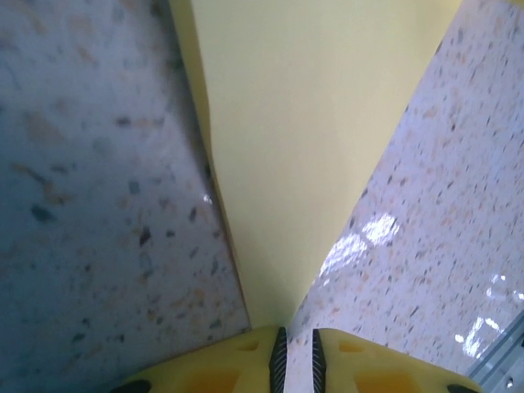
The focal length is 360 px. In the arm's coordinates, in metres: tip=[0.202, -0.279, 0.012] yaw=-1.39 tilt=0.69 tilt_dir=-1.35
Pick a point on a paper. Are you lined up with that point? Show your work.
Paper: at (304, 80)
Spot straight below the gripper: (288, 335)
Gap right in the picture ≈ 0.002 m
Gap up in the picture ≈ 0.065 m
Picture right, in the arm's axes = (cos(yaw), sin(yaw)) = (cos(-1.39), sin(-1.39)) = (0.180, -0.984)
Picture up, in the arm's axes = (-sin(yaw), cos(yaw)) = (0.984, 0.180)
Move = gap right × picture right + gap up × picture up = 0.002 × (0.180, -0.984) + 0.065 × (0.984, 0.180) = (0.064, 0.010) m
Target = tip + move = (0.202, -0.279) + (0.064, 0.010) = (0.266, -0.269) m
Distance to move = √(0.064² + 0.010²) = 0.065 m
Lined up (within 0.02 m)? 0.065 ≥ 0.02, so no
